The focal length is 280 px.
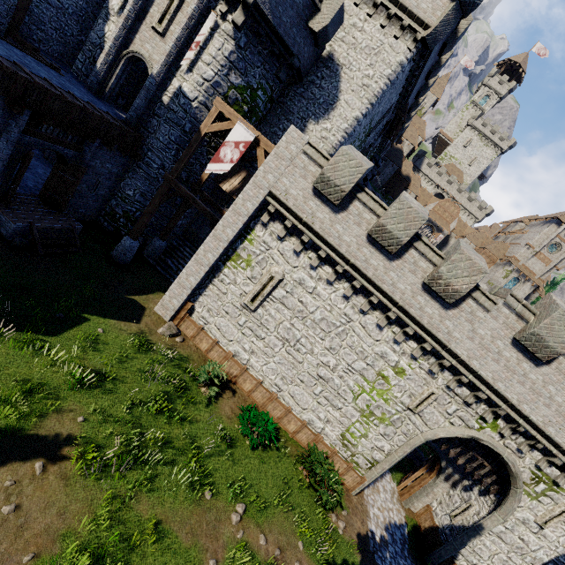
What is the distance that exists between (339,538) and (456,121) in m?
86.7

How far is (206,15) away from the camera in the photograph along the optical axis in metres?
14.1

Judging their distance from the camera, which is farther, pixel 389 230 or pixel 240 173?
pixel 240 173

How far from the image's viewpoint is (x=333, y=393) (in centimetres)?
1361

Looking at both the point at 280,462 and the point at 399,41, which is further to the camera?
the point at 399,41

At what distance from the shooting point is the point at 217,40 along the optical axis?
558 inches

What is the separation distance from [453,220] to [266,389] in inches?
2103

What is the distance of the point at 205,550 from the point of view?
796cm

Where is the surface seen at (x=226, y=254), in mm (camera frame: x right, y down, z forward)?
(-2701, -1340, 13609)

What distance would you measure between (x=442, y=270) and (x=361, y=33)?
593 inches

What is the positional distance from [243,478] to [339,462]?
563 centimetres

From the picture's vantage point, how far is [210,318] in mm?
14289

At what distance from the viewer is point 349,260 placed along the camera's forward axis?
473 inches

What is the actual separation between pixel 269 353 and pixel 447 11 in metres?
20.1

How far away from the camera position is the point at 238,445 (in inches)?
456

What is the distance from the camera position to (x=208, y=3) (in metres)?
13.8

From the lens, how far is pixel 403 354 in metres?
12.7

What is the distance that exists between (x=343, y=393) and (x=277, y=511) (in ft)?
17.7

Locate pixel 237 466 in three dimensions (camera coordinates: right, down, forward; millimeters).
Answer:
(-1703, 7030, 10789)

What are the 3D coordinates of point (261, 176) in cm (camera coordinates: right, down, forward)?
(-90, -460, 1223)

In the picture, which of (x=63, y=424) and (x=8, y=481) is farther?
(x=63, y=424)

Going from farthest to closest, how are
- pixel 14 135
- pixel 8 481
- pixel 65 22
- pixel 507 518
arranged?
pixel 65 22
pixel 507 518
pixel 14 135
pixel 8 481

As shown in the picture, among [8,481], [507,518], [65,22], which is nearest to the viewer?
[8,481]
